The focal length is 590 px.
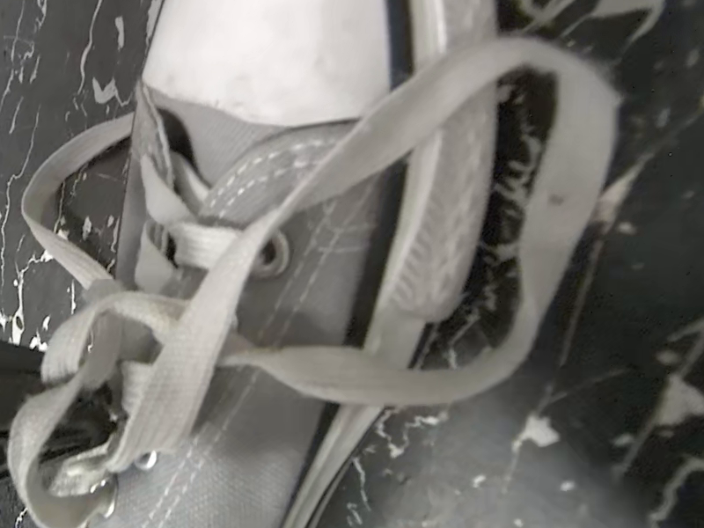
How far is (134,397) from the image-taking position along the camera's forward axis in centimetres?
11.4

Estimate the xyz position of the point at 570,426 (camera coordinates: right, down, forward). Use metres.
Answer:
(0.036, 0.027, 0.129)

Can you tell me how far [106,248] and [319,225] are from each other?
0.124 metres

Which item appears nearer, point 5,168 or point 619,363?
point 619,363

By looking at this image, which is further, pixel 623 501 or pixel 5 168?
pixel 5 168

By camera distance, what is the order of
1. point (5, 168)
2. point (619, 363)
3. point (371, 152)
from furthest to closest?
1. point (5, 168)
2. point (619, 363)
3. point (371, 152)

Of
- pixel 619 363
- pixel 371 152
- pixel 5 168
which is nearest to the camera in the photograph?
pixel 371 152

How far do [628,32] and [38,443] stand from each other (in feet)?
0.416

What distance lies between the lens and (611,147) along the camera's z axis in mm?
123

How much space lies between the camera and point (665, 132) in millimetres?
121

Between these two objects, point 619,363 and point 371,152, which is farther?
point 619,363

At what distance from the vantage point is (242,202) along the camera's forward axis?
4.32 inches

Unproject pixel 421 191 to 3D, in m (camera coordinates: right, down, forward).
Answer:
(0.010, -0.012, 0.112)

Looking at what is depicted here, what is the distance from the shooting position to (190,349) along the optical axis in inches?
4.11

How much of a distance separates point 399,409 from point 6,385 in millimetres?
87

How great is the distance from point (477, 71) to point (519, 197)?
33 millimetres

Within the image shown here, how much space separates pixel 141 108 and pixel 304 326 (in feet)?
0.202

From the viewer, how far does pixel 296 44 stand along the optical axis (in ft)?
0.350

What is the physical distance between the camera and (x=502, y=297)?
13.4 cm

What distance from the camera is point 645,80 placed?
0.402 ft

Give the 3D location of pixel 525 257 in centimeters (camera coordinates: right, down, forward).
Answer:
(3.0, -0.1, 13.1)

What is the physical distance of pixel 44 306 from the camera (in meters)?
0.225

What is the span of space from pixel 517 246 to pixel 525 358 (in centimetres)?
2.0
